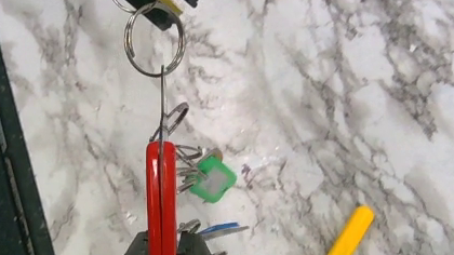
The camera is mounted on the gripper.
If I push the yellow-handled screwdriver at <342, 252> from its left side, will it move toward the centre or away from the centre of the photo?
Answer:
away from the centre
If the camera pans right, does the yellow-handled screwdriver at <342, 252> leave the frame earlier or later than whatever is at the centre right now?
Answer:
later
